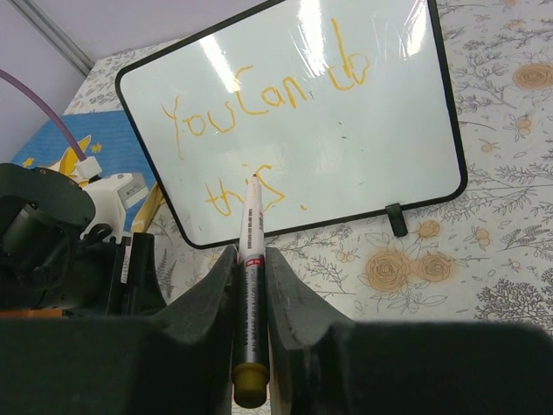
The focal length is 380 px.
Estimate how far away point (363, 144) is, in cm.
33.8
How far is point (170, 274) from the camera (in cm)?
46.8
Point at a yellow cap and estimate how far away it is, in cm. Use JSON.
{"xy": [250, 375], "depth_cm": 9.3}
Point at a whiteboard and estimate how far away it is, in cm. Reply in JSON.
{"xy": [299, 96], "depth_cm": 33.6}
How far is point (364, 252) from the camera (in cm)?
37.6
